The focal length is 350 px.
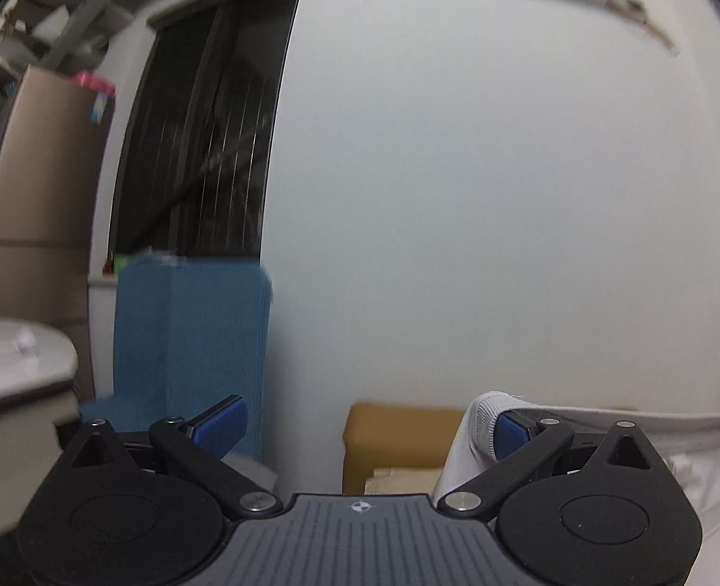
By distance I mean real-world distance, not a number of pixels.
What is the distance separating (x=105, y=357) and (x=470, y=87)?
1.765 m

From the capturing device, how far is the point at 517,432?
0.095 metres

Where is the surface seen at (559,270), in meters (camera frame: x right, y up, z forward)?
(0.515, 0.065, 0.800)

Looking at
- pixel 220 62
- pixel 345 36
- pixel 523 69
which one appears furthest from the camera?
pixel 220 62

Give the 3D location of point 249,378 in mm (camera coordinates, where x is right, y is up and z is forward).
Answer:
(-263, -200, 786)

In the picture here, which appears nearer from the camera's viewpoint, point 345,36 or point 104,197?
point 345,36

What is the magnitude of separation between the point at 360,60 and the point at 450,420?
1.092 meters

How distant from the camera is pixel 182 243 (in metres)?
1.229

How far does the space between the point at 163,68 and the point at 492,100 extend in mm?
1559

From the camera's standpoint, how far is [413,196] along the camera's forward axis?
90.9 cm

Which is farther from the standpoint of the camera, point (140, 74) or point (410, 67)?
point (140, 74)

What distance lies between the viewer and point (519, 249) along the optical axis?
831 mm

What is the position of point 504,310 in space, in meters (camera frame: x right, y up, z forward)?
(0.370, -0.042, 0.841)

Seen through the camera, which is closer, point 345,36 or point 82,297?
point 345,36

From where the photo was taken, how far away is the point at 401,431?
30.91 inches

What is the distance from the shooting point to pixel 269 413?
1.025m

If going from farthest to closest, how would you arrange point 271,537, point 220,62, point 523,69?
point 220,62 → point 523,69 → point 271,537

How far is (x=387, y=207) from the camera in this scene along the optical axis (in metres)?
0.929

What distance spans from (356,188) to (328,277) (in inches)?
10.48

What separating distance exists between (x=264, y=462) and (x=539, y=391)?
0.878m

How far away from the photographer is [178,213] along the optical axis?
1237 mm

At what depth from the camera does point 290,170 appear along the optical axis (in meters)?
1.014

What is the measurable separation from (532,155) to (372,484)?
90.3 centimetres
